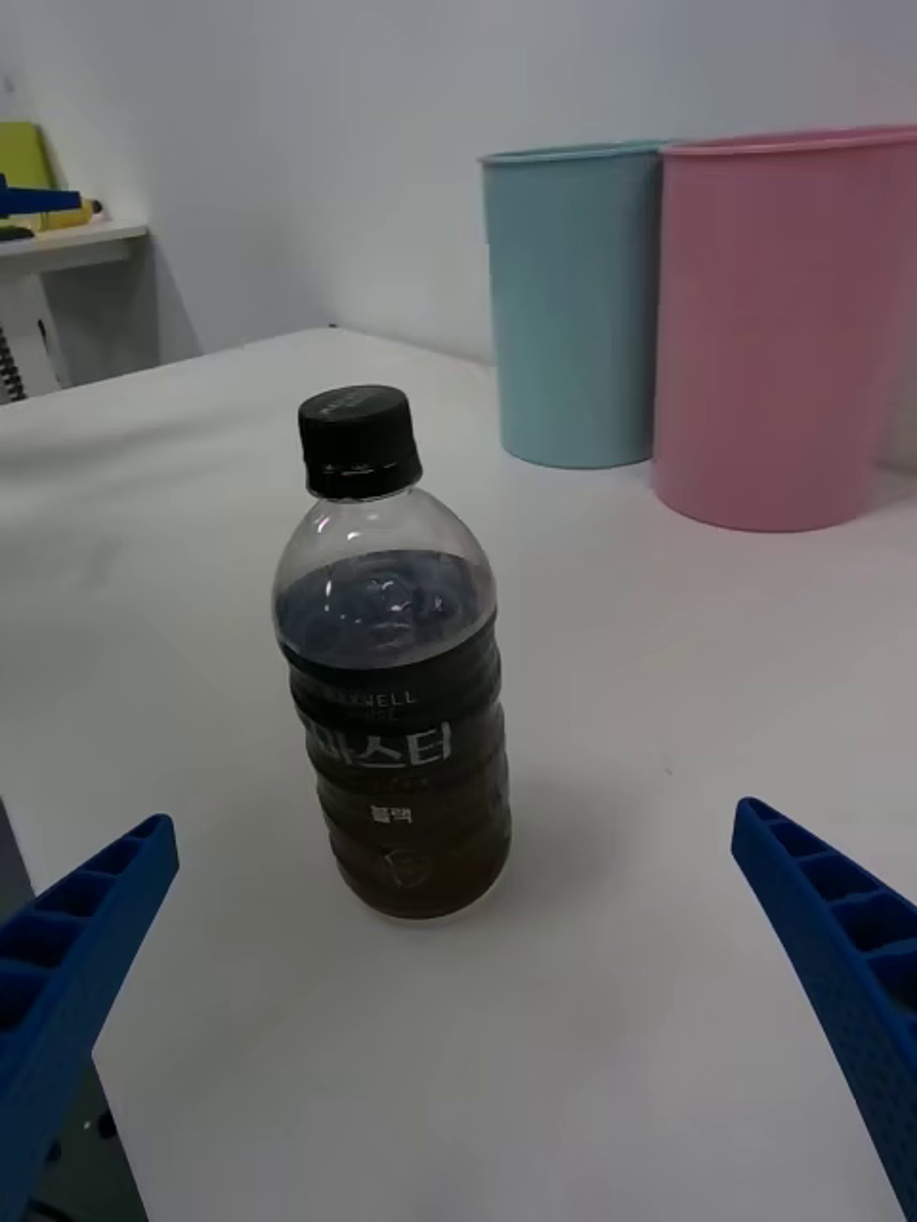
Query: I'd like to know the width of the bottle at pixel x=383, y=621. I need it in centimetres.
Result: 6.2 centimeters.
